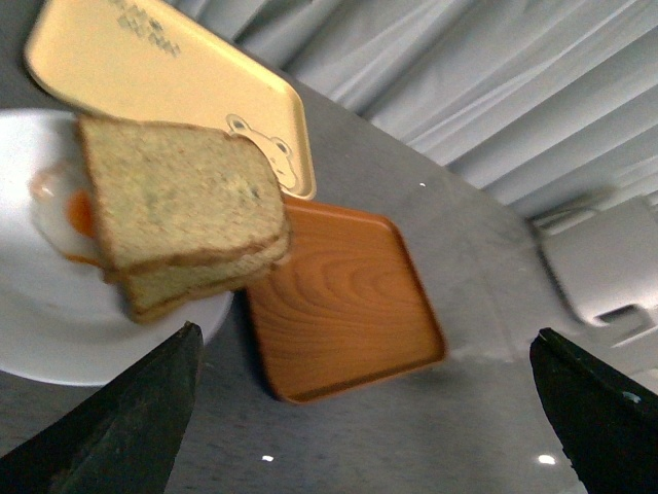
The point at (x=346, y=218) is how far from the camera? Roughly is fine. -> 552 mm.
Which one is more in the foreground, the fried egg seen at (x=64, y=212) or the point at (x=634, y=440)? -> The point at (x=634, y=440).
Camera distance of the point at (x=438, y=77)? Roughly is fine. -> 671 mm.
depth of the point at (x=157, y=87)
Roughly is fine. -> 406 mm.
